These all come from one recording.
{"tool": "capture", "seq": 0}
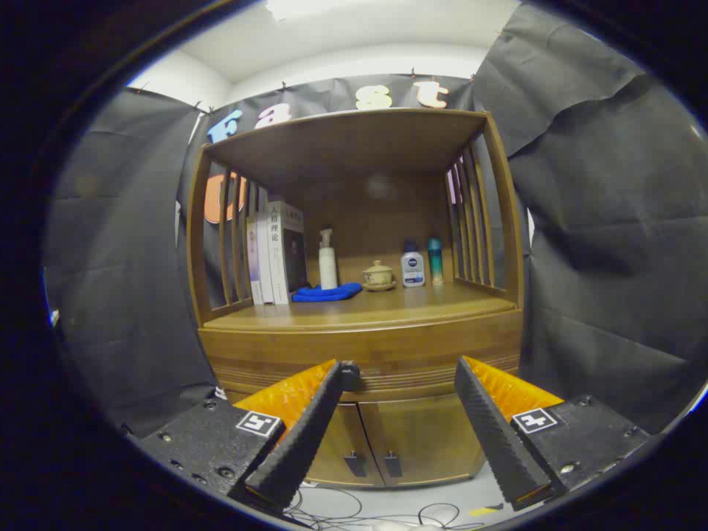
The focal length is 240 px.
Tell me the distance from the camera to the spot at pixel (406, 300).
~45.7 centimeters
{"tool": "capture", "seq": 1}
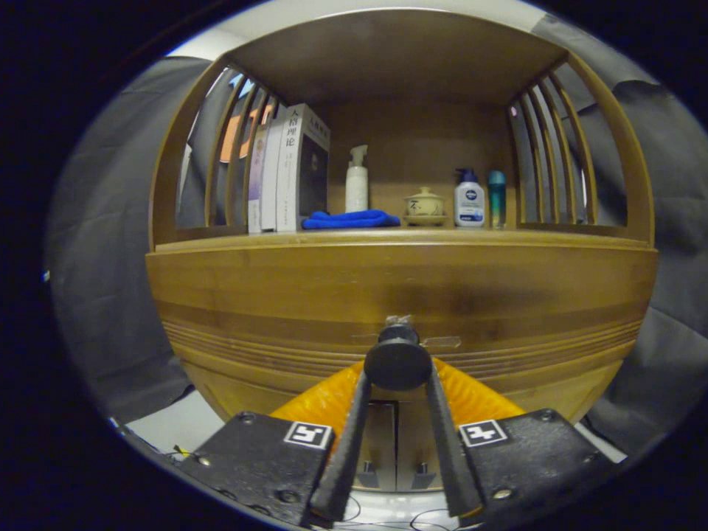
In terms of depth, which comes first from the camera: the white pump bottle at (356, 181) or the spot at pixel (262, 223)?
The spot at pixel (262, 223)
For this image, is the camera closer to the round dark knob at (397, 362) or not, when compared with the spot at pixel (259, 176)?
Yes
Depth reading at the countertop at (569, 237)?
~11.7 centimeters
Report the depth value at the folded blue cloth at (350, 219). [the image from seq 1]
~36.1 centimeters
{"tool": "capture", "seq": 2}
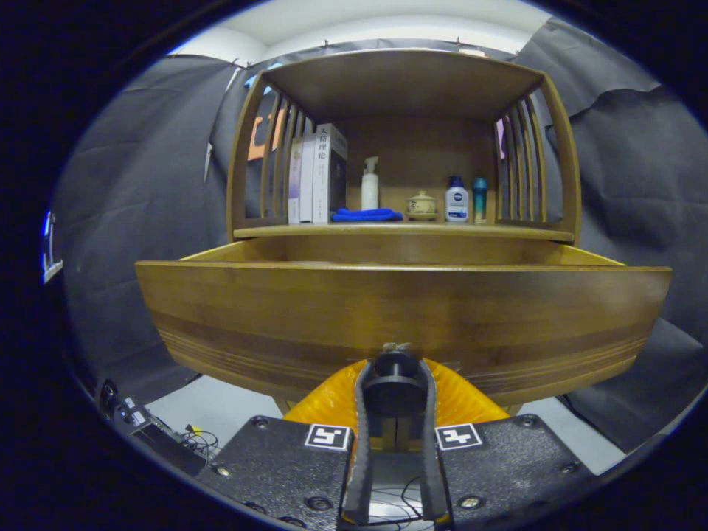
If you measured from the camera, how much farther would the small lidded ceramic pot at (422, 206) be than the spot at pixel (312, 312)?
~39.6 centimeters
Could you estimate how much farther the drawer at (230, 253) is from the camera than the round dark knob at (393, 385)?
~21.2 centimeters
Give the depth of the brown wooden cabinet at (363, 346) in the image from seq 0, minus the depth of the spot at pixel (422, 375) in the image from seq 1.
20.3 centimeters
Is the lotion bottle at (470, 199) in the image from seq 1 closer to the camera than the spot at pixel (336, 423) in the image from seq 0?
No
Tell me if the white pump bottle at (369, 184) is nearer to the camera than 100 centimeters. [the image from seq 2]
Yes
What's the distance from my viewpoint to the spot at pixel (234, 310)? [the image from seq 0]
~46.3 centimeters
